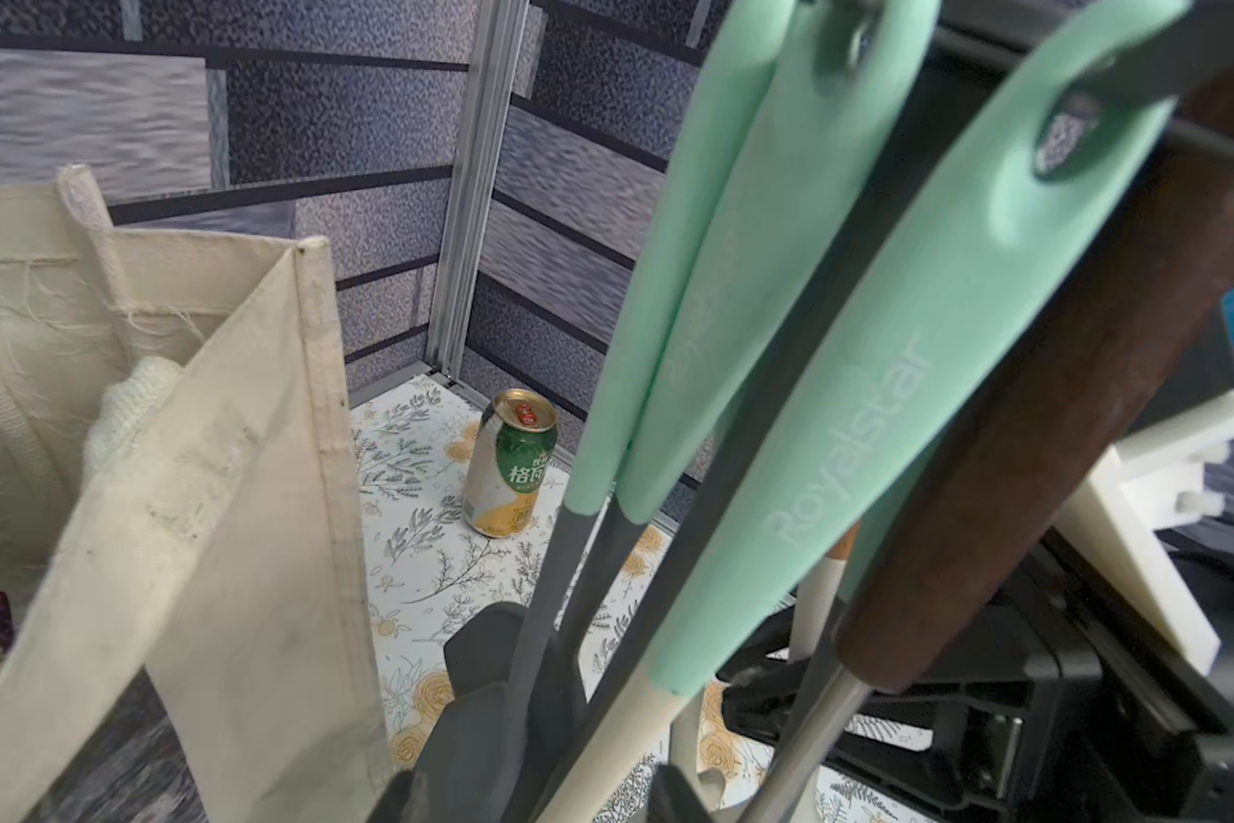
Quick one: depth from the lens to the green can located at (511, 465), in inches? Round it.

20

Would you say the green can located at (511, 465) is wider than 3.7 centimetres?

yes

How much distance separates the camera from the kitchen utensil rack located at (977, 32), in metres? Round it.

0.08

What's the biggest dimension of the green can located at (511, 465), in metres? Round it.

0.12

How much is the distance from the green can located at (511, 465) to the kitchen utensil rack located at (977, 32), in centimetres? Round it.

44

